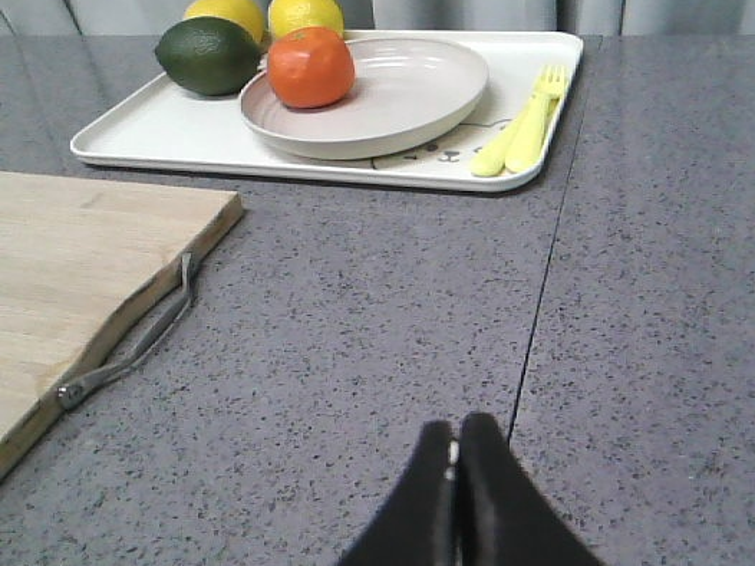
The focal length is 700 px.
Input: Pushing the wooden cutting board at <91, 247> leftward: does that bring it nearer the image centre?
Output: No
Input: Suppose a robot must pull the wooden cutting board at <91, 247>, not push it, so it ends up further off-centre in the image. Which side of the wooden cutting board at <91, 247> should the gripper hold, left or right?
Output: Left
